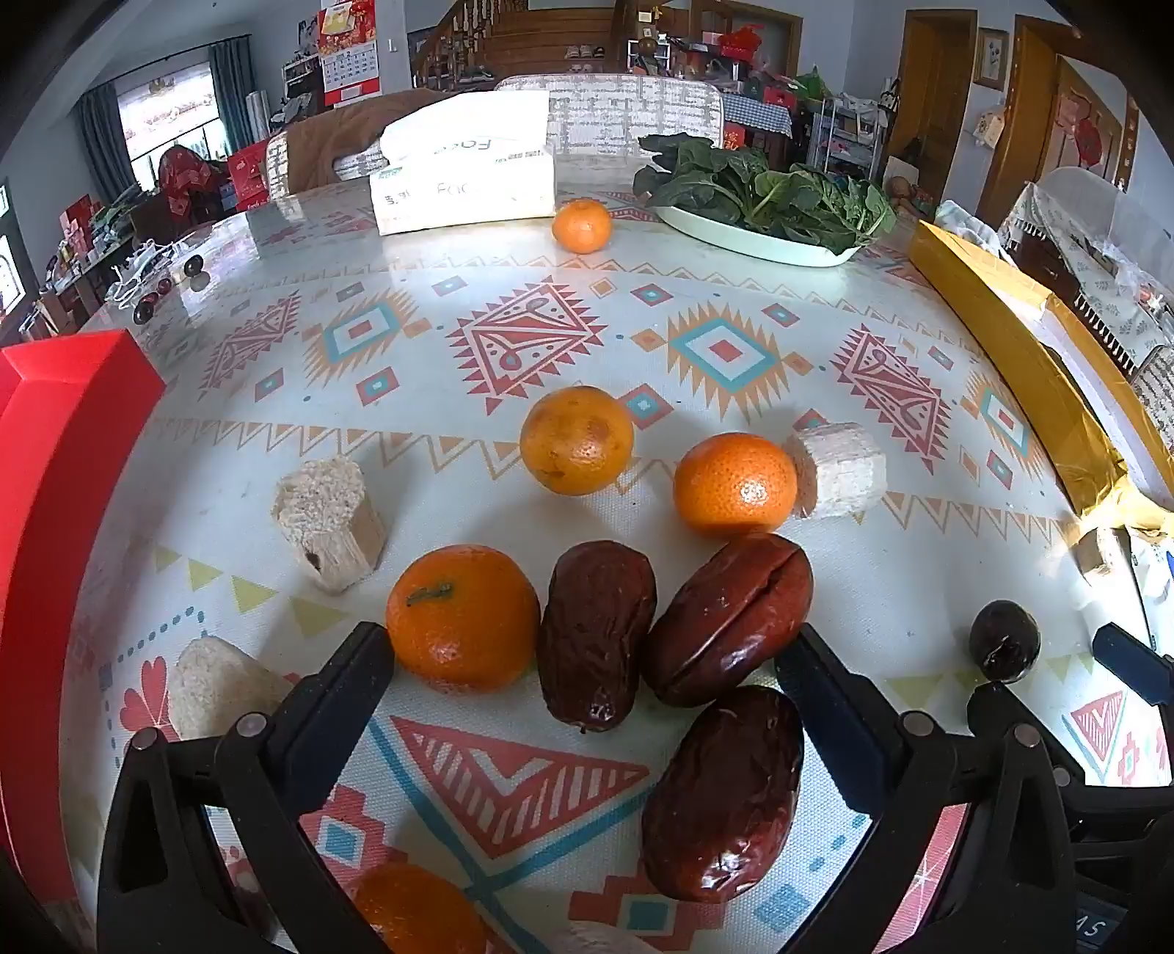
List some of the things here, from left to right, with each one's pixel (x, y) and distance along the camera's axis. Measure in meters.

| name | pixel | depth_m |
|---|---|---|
| pale wooden block | [324, 508] | 0.112 |
| dried red date | [600, 607] | 0.094 |
| dried red date | [719, 816] | 0.067 |
| red box | [734, 133] | 1.430 |
| dried red date | [742, 607] | 0.090 |
| green leafy vegetable | [803, 204] | 0.215 |
| pale wooden block | [841, 470] | 0.117 |

